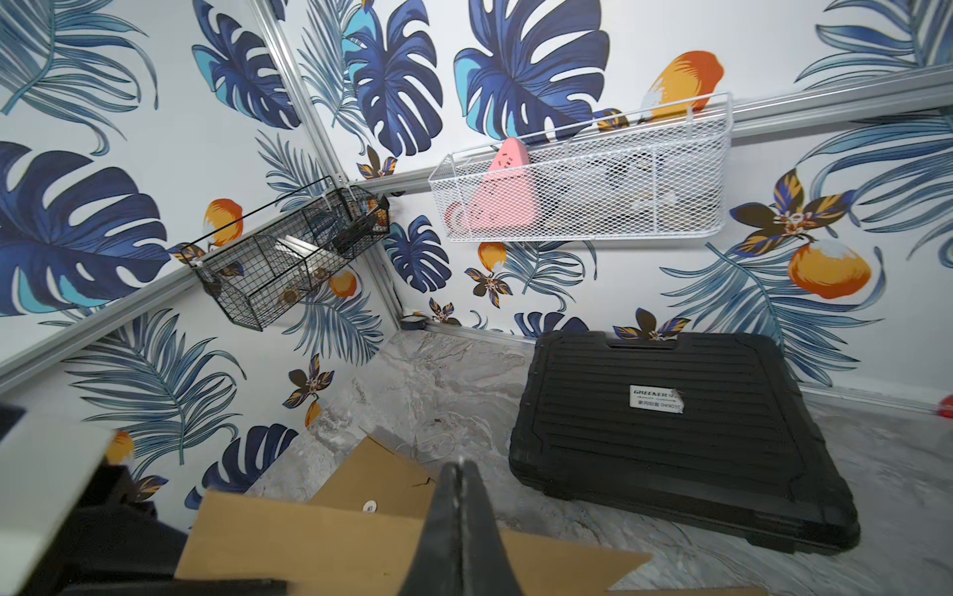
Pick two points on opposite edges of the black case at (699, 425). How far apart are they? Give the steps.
Real span ~ 29.1 cm
Edge pixels: (677, 521), (722, 333)
Apparent span = sqrt((722 - 677)**2 + (521 - 333)**2) = 193 px
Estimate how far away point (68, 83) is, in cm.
48.4
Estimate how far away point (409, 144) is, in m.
0.68
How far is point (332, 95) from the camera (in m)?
0.71
